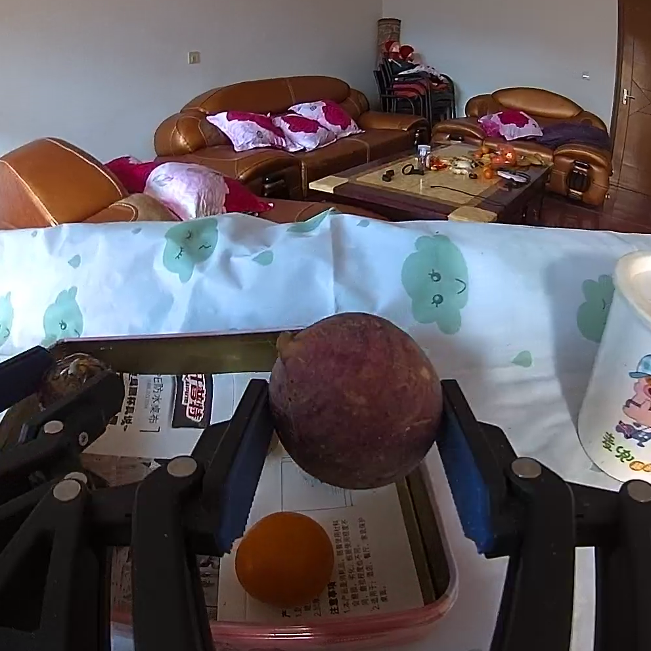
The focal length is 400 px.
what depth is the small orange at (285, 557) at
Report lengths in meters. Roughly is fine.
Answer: 0.12 m
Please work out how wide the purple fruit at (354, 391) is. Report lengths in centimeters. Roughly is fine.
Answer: 4 cm
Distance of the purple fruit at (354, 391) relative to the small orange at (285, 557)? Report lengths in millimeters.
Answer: 79 mm
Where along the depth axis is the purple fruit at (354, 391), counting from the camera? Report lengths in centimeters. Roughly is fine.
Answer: 9 cm
